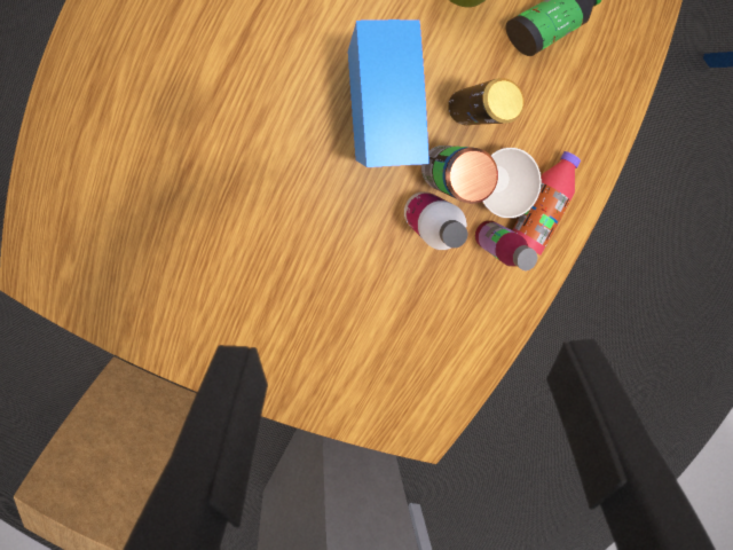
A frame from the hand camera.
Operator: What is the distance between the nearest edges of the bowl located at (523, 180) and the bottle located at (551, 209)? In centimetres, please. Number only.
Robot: 0.9
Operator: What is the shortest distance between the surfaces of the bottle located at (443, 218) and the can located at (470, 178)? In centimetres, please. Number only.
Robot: 0.7
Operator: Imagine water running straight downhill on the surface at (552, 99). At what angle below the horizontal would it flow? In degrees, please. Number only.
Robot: 0
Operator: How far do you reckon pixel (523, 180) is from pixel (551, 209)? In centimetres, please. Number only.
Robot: 6.0
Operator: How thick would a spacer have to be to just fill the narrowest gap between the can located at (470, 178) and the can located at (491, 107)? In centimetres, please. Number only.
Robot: 3.6
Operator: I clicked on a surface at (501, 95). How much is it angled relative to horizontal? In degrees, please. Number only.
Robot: 0
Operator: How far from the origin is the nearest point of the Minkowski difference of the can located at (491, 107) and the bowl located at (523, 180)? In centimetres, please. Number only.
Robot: 4.2
